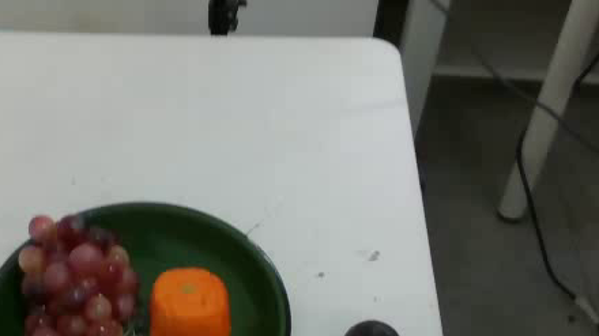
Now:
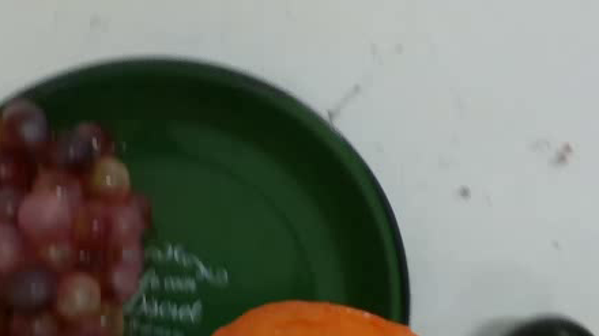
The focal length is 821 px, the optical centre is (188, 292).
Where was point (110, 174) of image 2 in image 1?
[118, 254]
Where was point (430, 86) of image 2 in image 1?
[300, 225]
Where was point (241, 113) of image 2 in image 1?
[192, 230]
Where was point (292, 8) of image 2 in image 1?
[220, 188]
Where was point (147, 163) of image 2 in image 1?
[136, 261]
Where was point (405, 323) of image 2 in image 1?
[287, 326]
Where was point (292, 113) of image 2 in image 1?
[220, 227]
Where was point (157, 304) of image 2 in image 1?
[142, 335]
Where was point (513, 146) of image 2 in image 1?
[348, 253]
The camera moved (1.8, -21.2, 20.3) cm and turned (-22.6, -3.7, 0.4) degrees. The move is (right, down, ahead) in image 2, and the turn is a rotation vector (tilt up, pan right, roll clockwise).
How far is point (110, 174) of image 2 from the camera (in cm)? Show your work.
In image 1: (118, 254)
Lens distortion: small
Without the rotation = (118, 254) rotated by (22.6, 3.7, -0.4) degrees = (166, -94)
Parallax in y = -94 - 174 = -268 px
Pixels from centre = -94 - 292 = -386 px
Depth = (focal length * move down - pixels from centre * move ahead) / parallax = (821 * (-21.2) - (-386) * 20.3) / (-268) = (-17405.2 - (-7835.8)) / (-268) = -9569.4 / (-268) = 35.7 cm
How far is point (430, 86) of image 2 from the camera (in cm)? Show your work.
In image 1: (300, 225)
Lens distortion: small
Without the rotation = (300, 225) rotated by (22.6, 3.7, -0.4) degrees = (371, -136)
Parallax in y = -136 - 86 = -222 px
Pixels from centre = -136 - 292 = -428 px
Depth = (focal length * move down - pixels from centre * move ahead) / parallax = (821 * (-21.2) - (-428) * 20.3) / (-222) = (-17405.2 - (-8688.4)) / (-222) = -8716.8 / (-222) = 39.3 cm
